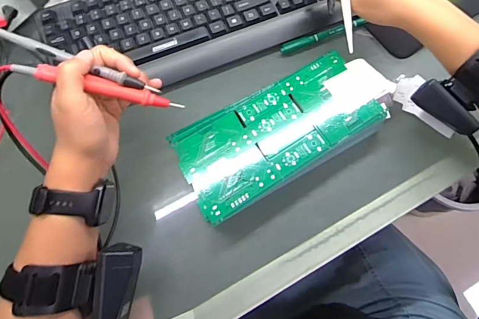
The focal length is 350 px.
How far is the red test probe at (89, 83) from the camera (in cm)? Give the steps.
Edges: (14, 64), (184, 108)
Actual size ≈ 15.9 cm
Apparent size = √((184 - 14)² + (108 - 64)²) = 176 px
Depth = focal length × actual size / apparent size = 350 × 15.9 / 176 = 31.6 cm
